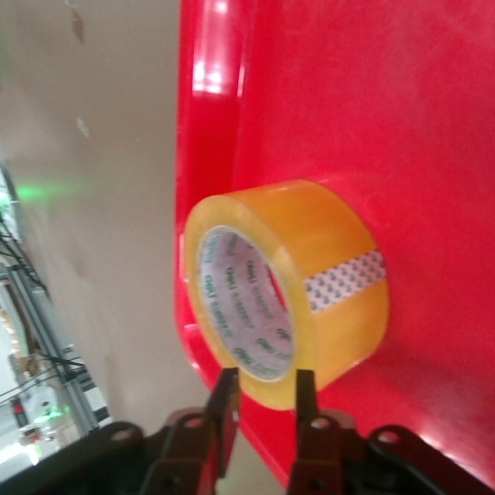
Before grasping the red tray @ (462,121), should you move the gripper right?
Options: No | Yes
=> Yes
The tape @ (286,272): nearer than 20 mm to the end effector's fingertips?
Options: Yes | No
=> No
